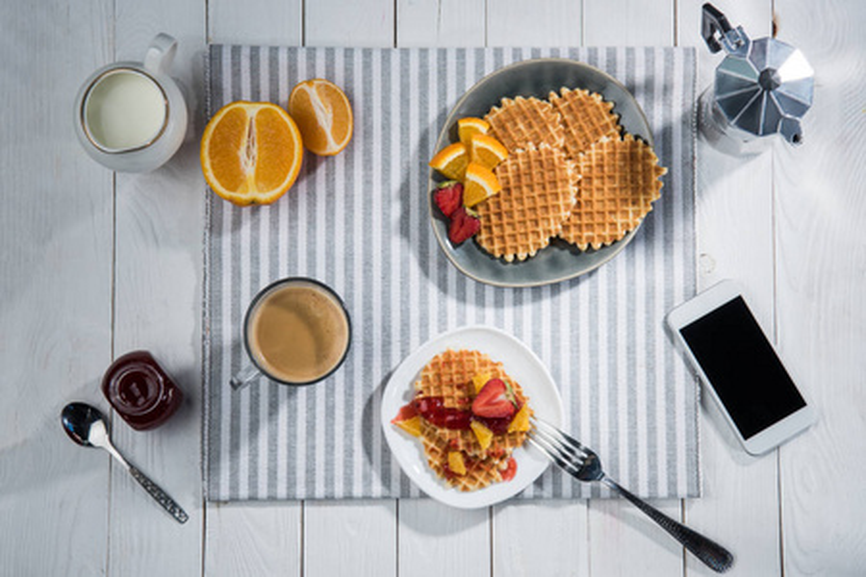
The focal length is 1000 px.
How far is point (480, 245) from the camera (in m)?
0.772
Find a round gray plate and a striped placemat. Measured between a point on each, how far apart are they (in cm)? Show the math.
Round gray plate: pixel (480, 106), depth ≈ 77.2 cm
Striped placemat: pixel (428, 293), depth ≈ 79.3 cm
Difference across the image ≈ 14.9 cm
Depth difference = 79.3 - 77.2 = 2.1 cm
Total distance = √(difference across the image² + depth difference²) = √(14.9² + 2.1²) = 15.0 cm
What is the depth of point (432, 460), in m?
0.769
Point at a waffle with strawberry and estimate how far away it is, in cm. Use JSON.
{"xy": [468, 418], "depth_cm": 76.3}
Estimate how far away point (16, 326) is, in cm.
80.7
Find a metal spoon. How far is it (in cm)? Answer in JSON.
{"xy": [97, 435], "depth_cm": 79.1}
